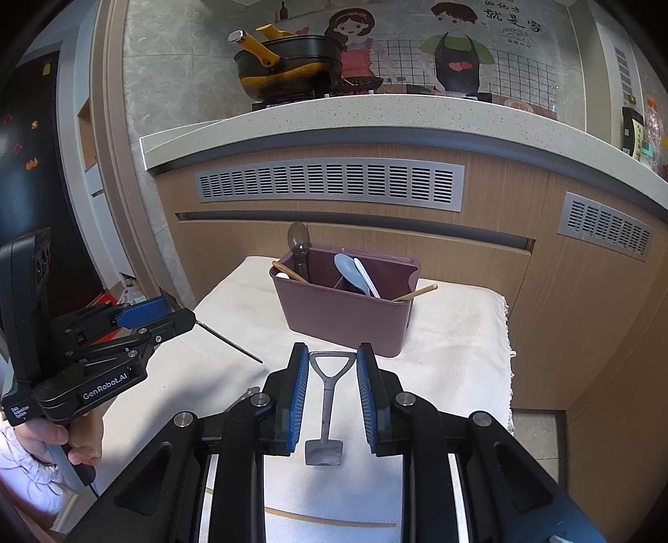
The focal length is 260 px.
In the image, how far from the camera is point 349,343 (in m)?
0.350

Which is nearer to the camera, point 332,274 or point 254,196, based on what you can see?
point 332,274

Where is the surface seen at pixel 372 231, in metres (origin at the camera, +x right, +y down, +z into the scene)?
(0.074, -0.097, 0.466)

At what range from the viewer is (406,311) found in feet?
0.931

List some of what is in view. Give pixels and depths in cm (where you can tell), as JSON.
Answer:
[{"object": "maroon caddy", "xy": [342, 312], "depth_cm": 31.5}, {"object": "shovel-shaped spoon", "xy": [328, 401]}]

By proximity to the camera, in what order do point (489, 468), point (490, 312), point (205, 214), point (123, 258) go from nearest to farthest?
1. point (489, 468)
2. point (490, 312)
3. point (205, 214)
4. point (123, 258)

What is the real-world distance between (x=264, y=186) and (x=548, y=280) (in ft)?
1.970

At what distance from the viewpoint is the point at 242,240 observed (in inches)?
23.52

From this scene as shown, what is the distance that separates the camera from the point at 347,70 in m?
0.717

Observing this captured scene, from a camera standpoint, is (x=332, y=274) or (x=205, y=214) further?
(x=205, y=214)

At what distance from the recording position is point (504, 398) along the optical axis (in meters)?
0.248

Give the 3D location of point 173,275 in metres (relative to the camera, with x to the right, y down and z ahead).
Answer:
(-0.526, -0.028, 0.737)

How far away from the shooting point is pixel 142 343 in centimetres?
13.0

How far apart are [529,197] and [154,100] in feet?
3.175

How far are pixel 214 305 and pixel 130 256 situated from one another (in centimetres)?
48.9

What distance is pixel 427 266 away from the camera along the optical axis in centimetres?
46.0

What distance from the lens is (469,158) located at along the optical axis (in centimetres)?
32.5

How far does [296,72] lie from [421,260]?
0.546 metres
